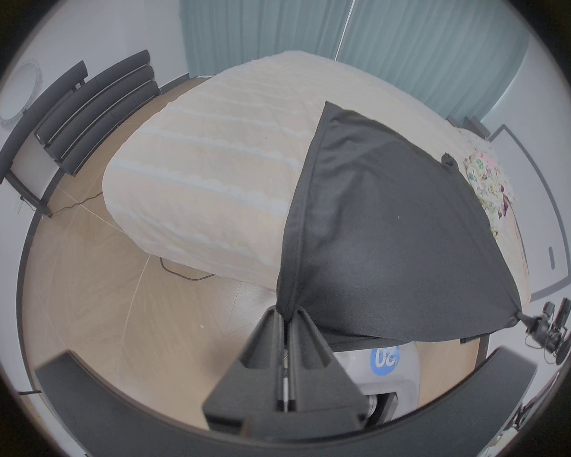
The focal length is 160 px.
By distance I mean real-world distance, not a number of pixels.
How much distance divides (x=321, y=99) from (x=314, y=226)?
370mm

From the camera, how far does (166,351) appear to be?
1.275ft

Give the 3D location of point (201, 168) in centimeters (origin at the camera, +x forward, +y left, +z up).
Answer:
(18.4, 11.1, 7.9)

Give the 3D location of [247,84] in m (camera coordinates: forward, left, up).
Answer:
(0.318, 0.099, 0.383)

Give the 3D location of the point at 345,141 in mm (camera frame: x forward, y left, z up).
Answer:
(225, -97, 142)

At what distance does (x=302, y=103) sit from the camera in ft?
0.97

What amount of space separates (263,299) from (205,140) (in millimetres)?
503

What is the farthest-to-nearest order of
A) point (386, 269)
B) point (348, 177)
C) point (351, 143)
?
point (351, 143) > point (348, 177) > point (386, 269)

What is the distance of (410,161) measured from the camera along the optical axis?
0.773ft

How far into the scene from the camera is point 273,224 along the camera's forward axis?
0.18 meters

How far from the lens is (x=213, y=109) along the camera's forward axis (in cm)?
24.6

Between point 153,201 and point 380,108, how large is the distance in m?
0.64

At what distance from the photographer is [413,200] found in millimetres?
206

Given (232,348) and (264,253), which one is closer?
(264,253)

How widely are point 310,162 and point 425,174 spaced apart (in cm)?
24.0

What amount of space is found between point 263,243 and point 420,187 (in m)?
0.28

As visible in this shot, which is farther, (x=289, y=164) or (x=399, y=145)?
(x=399, y=145)

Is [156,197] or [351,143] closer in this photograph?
[156,197]

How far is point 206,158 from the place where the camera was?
19.2 centimetres

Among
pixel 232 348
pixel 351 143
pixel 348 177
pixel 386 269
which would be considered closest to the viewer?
pixel 386 269

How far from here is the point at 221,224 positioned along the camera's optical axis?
17.5 centimetres

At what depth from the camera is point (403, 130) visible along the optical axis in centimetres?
35.0

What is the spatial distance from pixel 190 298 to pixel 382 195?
63.0 centimetres
